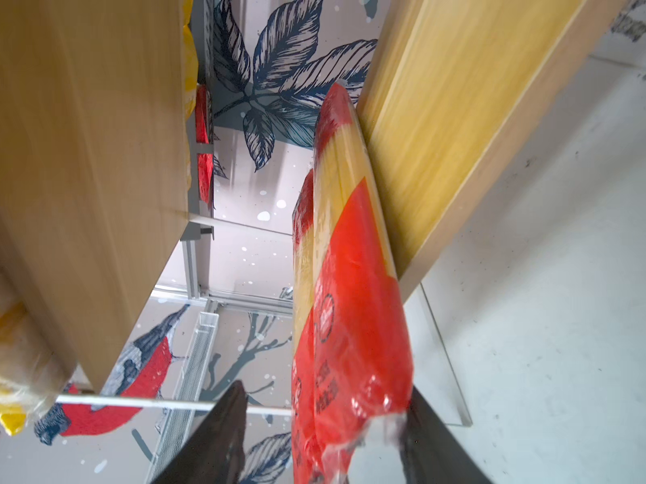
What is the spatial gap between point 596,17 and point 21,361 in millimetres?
257

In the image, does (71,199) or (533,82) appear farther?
(71,199)

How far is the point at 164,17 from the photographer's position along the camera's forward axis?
0.192m

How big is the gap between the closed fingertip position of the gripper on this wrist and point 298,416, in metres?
0.092

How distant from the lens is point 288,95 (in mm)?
493

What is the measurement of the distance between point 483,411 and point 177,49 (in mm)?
406

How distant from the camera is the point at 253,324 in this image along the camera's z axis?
89.5 centimetres

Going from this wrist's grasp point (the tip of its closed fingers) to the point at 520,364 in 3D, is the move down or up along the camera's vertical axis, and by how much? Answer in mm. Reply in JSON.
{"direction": "down", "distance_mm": 48}

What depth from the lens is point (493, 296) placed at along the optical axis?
270 mm

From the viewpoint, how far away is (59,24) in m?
0.109

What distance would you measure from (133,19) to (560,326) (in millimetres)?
347

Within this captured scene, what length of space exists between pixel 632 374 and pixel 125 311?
0.348 meters

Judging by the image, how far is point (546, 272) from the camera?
22.4 centimetres

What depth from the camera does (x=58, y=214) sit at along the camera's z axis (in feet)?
0.428

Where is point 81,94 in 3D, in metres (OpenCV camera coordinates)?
(-0.116, -0.066, 0.128)

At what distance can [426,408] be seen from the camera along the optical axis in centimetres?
7.9

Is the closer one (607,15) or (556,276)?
(607,15)

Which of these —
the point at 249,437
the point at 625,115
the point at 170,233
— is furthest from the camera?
the point at 249,437

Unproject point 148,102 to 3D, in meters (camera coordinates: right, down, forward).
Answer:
(-0.125, -0.094, 0.194)

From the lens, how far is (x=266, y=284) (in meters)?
0.883

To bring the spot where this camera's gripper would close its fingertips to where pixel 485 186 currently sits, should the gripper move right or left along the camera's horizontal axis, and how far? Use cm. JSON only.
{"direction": "right", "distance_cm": 6.2}

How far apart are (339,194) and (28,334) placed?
0.171 m

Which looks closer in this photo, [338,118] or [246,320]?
[338,118]

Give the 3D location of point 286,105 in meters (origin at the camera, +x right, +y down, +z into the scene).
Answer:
(-0.068, -0.239, 0.505)

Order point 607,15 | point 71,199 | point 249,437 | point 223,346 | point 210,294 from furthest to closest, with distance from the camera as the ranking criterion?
1. point 210,294
2. point 223,346
3. point 249,437
4. point 71,199
5. point 607,15

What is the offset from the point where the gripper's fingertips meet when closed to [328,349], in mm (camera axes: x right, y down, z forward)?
(3, -11, 7)

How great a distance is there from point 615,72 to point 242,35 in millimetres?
458
